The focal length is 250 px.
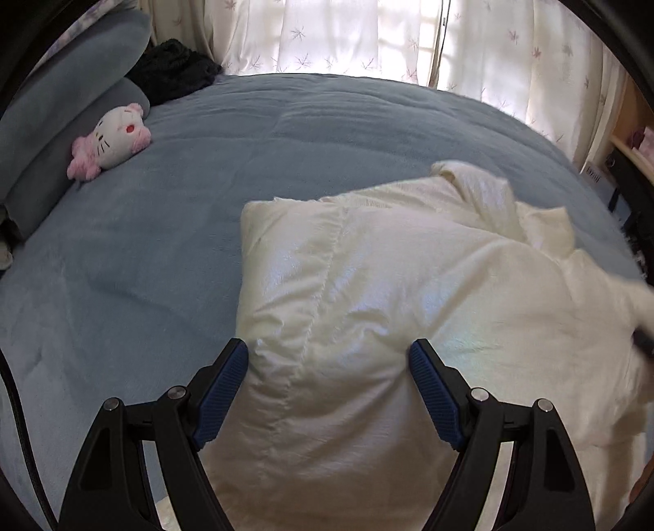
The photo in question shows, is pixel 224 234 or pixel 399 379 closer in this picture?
pixel 399 379

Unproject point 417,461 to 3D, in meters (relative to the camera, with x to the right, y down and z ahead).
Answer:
(0.047, 0.096, 0.101)

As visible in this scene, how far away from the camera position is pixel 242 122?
0.424 m

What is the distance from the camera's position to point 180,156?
0.357 meters

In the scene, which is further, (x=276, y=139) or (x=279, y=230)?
(x=276, y=139)

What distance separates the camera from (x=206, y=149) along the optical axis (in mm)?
363

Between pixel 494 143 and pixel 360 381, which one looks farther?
pixel 494 143

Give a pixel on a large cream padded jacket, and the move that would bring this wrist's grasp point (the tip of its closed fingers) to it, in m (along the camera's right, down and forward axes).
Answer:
(388, 293), offset (0.038, -0.025, 0.020)

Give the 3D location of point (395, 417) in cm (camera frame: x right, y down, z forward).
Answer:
(3.6, 7.3, 11.4)

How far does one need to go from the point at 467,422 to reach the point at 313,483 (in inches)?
3.63

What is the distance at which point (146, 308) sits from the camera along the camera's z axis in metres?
0.193

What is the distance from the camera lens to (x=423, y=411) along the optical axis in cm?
11.1

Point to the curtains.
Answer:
[367,36]

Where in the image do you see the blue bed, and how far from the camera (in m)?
(163, 253), 0.232 m

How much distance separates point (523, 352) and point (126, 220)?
0.454m

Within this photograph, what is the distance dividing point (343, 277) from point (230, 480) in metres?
0.146

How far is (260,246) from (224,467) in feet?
0.478

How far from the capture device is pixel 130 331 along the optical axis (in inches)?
6.99

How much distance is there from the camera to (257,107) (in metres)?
0.473

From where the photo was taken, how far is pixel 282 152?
1.144ft
